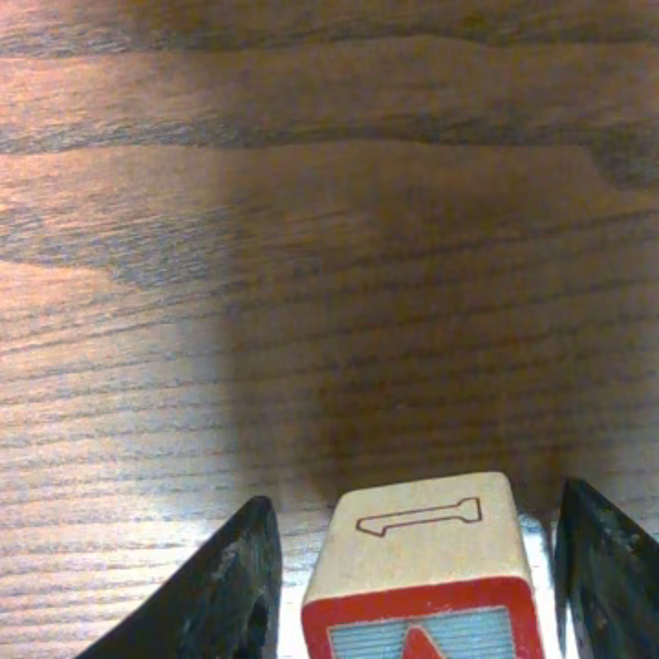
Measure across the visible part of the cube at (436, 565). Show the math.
Real span ≈ 2.8 cm
Opposite edges: (317, 565), (528, 565)
Span in the image = 528 − 317 = 211 px
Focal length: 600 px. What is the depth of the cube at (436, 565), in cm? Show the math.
Depth = focal length × real span / span in the image = 600 × 2.8 / 211 = 8.0 cm
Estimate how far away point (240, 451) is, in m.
0.103
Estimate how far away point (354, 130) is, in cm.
9.2
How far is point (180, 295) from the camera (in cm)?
9.9
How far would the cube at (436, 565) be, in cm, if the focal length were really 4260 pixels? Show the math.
Depth = focal length × real span / span in the image = 4260 × 2.8 / 211 = 56.5 cm
